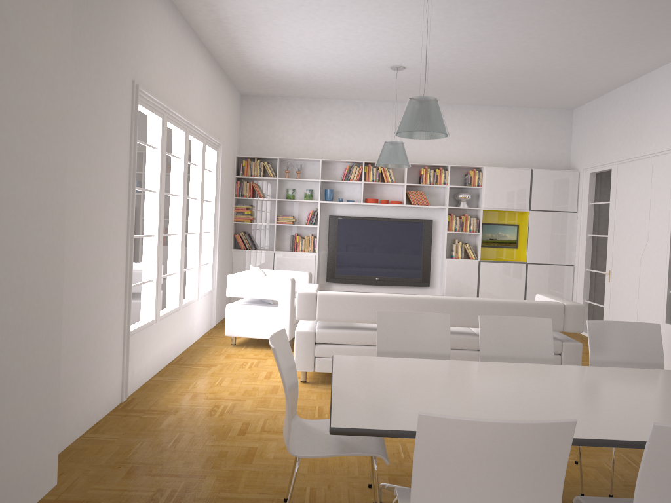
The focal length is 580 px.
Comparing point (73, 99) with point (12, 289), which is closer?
point (12, 289)

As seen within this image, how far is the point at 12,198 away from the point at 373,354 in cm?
346

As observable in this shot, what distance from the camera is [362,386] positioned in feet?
8.93

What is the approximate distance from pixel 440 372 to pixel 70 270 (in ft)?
7.60

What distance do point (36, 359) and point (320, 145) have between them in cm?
699

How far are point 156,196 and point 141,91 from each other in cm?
104

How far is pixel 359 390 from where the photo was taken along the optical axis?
2.67 meters

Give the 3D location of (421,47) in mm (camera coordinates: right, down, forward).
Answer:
(965, -2150, 6508)

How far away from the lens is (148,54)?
4845 millimetres

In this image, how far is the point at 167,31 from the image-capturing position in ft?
17.5

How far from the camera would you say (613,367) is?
335 centimetres

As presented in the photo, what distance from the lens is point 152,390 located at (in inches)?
194

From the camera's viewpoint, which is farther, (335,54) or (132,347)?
(335,54)

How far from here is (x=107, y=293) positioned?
419 centimetres

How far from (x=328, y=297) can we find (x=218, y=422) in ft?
5.03

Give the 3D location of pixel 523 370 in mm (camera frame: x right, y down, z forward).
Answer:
(1030, 719, 3187)

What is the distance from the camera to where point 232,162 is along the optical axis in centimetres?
881

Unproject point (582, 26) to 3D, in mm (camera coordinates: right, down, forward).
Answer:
(2393, -2065, 5635)

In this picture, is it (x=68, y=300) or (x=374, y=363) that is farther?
(x=68, y=300)

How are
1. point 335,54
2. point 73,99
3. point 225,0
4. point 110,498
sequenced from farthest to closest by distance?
point 335,54 > point 225,0 > point 73,99 > point 110,498

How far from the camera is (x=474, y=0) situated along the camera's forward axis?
5124mm

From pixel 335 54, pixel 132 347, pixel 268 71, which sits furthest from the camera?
pixel 268 71

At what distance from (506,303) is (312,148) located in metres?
5.02
